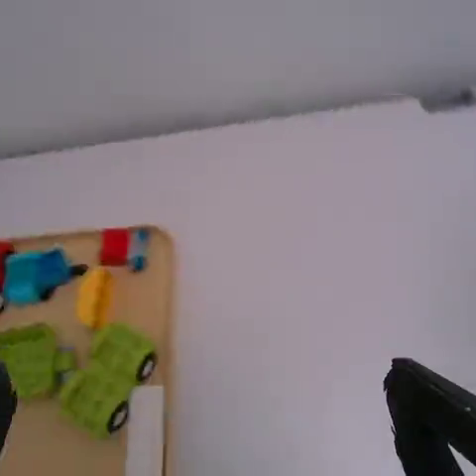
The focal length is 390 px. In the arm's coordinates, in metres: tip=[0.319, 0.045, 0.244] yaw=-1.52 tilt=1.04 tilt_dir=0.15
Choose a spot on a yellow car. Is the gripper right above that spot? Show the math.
Yellow car: pixel (96, 285)
Spot straight below the gripper: (258, 459)
Offset right in the picture ~ -0.146 m
Offset up in the picture ~ 0.154 m
Picture right, in the arm's axes = (cos(yaw), sin(yaw)) = (cos(-1.52), sin(-1.52)) = (0.051, -0.999)
Picture up, in the arm's axes = (-sin(yaw), cos(yaw)) = (0.999, 0.051)
Move = offset right * picture right + offset up * picture up = -0.146 * (0.051, -0.999) + 0.154 * (0.999, 0.051) = (0.146, 0.154) m
Goal = tip + move = (0.319, 0.045) + (0.146, 0.154) = (0.465, 0.199) m
Distance to move = sqrt(0.146**2 + 0.154**2) = 0.212 m
Lined up (within 0.02 m)? 0.212 >= 0.02, so no
